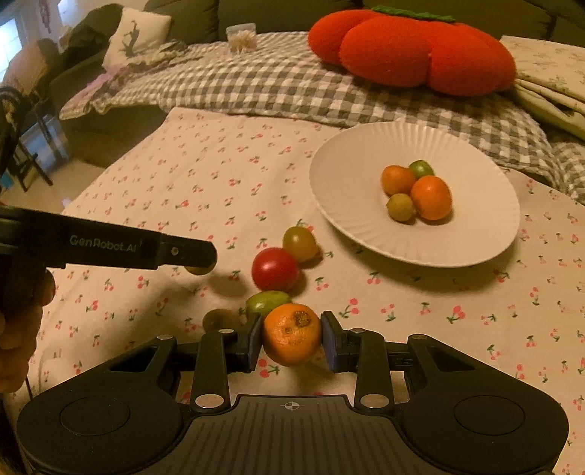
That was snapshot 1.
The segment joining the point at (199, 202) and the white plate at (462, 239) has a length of twenty-eight centimetres.
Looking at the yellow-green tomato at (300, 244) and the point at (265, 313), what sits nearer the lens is the point at (265, 313).
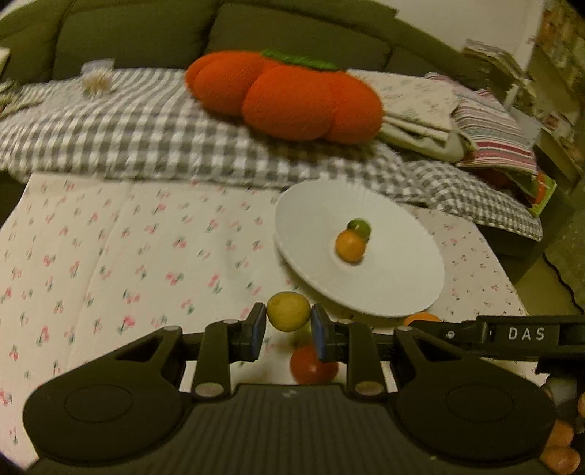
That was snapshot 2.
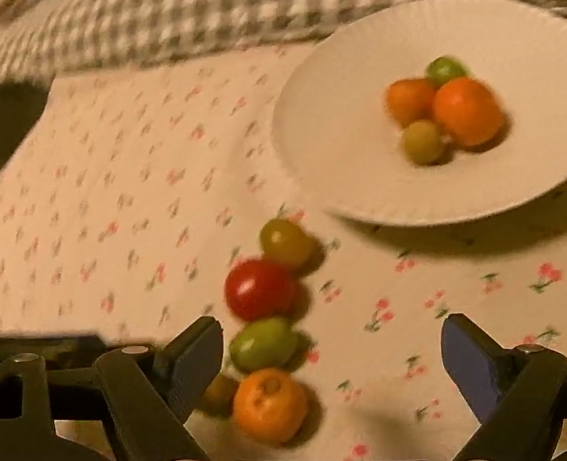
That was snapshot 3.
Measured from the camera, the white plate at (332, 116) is thirty-three centimetres away.
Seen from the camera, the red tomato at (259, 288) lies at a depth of twenty-six centimetres.
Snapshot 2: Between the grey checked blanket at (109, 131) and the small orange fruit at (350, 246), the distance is thirty-seven centimetres.
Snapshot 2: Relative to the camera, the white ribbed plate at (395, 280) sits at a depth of thirty centimetres.
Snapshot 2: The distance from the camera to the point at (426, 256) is thirty-one centimetres.
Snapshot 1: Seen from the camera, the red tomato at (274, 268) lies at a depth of twenty-one centimetres.
